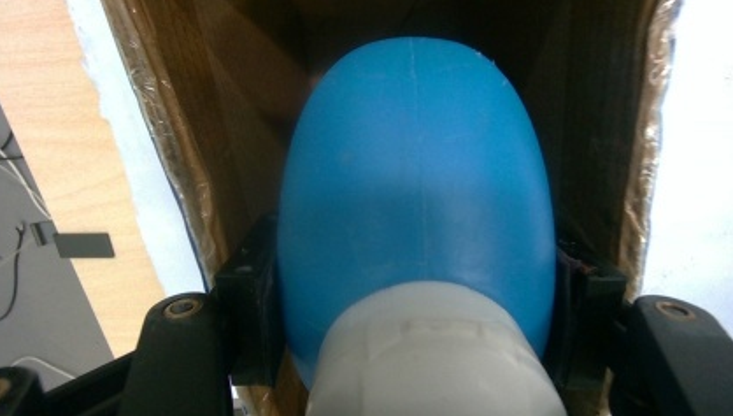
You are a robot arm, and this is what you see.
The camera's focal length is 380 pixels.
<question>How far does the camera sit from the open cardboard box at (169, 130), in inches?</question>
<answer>3.2 inches</answer>
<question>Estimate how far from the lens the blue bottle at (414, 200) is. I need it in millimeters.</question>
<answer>70 millimeters</answer>
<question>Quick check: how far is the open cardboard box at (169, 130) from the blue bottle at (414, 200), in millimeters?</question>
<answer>54 millimeters</answer>
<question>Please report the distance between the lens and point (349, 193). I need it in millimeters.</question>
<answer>72 millimeters</answer>
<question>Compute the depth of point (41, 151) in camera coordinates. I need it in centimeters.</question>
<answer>27.9 centimeters</answer>
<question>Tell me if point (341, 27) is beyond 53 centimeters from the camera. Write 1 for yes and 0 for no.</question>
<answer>0</answer>
